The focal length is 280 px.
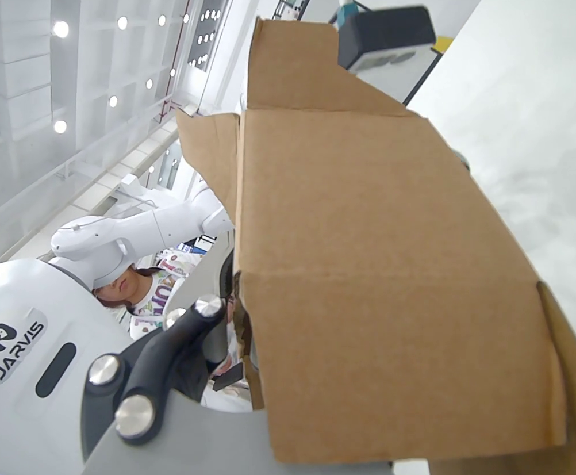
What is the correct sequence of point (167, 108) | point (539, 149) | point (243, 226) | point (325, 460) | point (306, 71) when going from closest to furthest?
point (325, 460) → point (243, 226) → point (306, 71) → point (539, 149) → point (167, 108)

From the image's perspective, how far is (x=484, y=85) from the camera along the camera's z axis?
0.379 metres

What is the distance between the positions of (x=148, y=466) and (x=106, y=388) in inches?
0.86

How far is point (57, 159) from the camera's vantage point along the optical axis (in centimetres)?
422.9

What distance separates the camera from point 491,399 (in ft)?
0.210

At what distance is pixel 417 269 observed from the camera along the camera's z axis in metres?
0.074

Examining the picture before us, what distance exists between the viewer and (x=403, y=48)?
0.186 meters

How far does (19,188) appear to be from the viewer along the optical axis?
3730mm

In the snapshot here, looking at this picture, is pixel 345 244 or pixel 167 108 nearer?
pixel 345 244

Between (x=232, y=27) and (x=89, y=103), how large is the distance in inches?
135.45

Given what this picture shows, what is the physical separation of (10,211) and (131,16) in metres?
3.960

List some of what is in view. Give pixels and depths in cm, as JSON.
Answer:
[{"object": "carton", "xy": [380, 281], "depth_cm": 7.0}]

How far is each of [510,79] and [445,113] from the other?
98 mm

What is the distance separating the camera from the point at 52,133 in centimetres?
396.6

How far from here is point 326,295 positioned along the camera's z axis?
0.066 metres

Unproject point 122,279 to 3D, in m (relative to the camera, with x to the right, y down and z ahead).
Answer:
(-0.552, 0.140, 0.848)

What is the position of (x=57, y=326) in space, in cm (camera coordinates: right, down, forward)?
(-30.5, 12.0, 32.0)

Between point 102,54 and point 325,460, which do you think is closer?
point 325,460
